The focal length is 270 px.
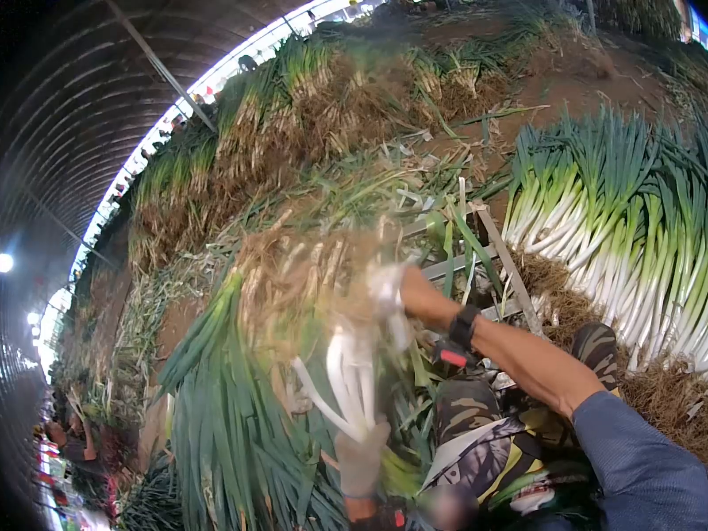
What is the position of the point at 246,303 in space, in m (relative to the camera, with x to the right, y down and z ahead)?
(-0.294, 0.098, 0.695)

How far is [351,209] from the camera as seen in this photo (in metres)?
1.21

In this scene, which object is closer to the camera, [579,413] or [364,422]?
[579,413]

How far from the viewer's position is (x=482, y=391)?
363 millimetres

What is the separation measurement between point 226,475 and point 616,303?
99.5cm

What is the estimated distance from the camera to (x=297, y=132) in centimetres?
161.6

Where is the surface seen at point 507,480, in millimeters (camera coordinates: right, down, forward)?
(256, 371, 301)

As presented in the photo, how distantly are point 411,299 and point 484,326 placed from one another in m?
0.11

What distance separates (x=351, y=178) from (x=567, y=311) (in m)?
1.22

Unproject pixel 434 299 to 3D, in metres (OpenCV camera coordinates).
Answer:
(0.112, 0.047, 0.365)

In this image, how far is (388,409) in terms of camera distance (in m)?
0.55

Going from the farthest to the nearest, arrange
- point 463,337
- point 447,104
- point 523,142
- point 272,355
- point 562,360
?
point 447,104 > point 523,142 > point 272,355 > point 463,337 > point 562,360

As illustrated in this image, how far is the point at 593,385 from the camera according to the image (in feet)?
0.64

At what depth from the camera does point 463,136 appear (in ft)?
4.33

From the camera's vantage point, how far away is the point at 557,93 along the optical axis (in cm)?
114.6

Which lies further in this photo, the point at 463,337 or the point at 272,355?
the point at 272,355

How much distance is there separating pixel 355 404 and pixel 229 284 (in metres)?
0.53

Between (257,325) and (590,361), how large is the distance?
2.519 feet

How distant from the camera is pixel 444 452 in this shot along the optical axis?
0.35 meters

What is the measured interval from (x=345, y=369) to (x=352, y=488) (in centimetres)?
18.5

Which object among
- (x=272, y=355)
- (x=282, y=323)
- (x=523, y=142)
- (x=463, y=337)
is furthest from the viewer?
(x=523, y=142)

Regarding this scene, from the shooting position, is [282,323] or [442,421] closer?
[442,421]

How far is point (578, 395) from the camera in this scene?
20.3 centimetres
